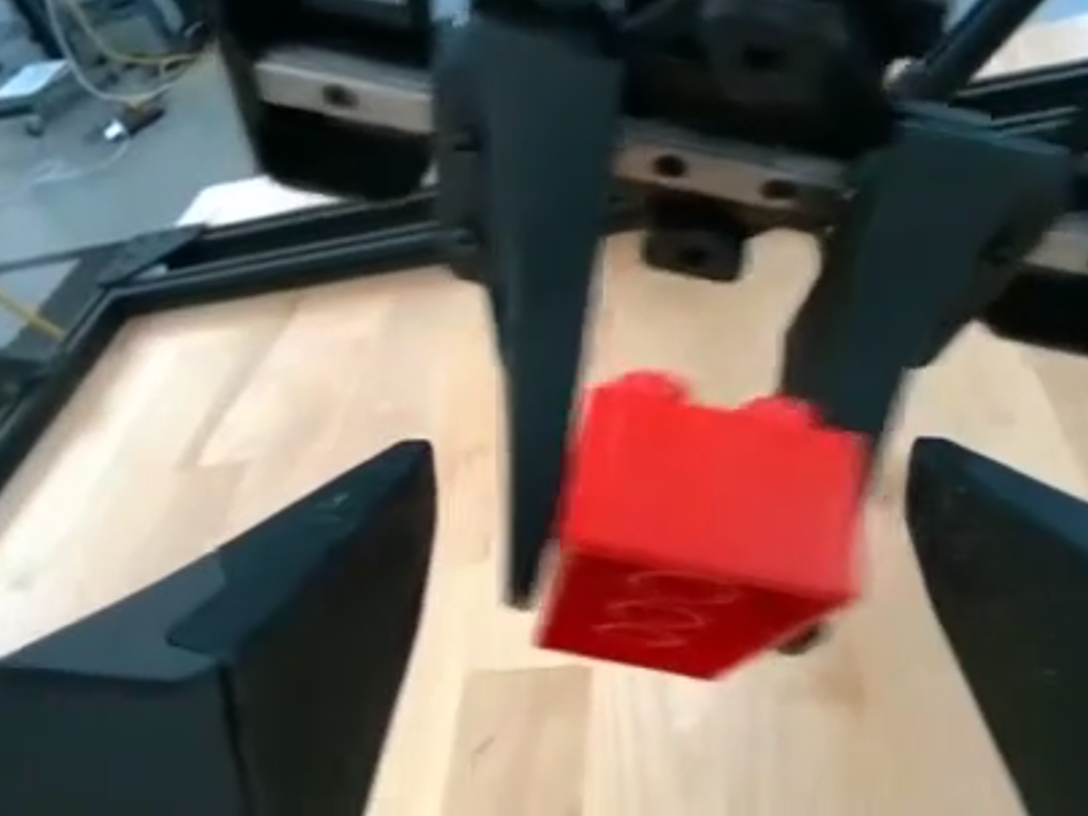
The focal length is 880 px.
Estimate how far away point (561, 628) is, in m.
0.119
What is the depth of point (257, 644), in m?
0.063
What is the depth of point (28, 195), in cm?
338.1
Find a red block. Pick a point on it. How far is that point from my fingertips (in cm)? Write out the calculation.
Where the fingertips would meet: pixel (670, 494), depth ≈ 11.0 cm
Red block: pixel (709, 526), depth ≈ 9.6 cm
Ahead = object depth - fingertip depth = 9.6 - 11.0 = -1.4 cm
Right of the fingertips ≈ 0.3 cm
Down from the fingertips ≈ 0.1 cm
Straight-line distance = √(ahead² + right² + down²) = √((-1.4)² + 0.3² + 0.1²) = 1.4 cm
